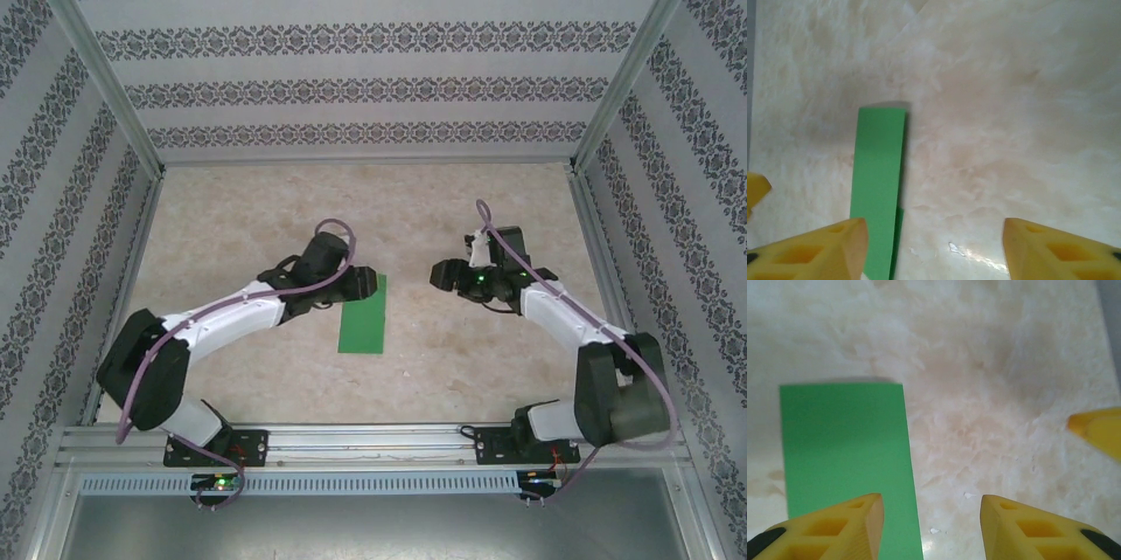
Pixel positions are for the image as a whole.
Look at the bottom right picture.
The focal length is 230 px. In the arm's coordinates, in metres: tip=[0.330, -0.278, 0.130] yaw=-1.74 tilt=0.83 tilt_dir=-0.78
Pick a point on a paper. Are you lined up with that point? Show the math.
Paper: at (843, 443)
Going straight down, the gripper lands at: (857, 485)
Gap right in the image ≈ -0.014 m
Gap up in the image ≈ 0.033 m
Image right, in the arm's axes = (cos(yaw), sin(yaw)) = (cos(-1.74), sin(-1.74)) = (-0.168, -0.986)
Image up, in the arm's axes = (-sin(yaw), cos(yaw)) = (0.986, -0.168)
Move = gap right · image right + gap up · image up = -0.014 · (-0.168, -0.986) + 0.033 · (0.986, -0.168) = (0.035, 0.008) m
Target = tip + move = (0.330, -0.278) + (0.035, 0.008) = (0.365, -0.270) m
Length of the move = √(0.035² + 0.008²) = 0.036 m
Lined up (within 0.02 m)? 0.036 ≥ 0.02, so no
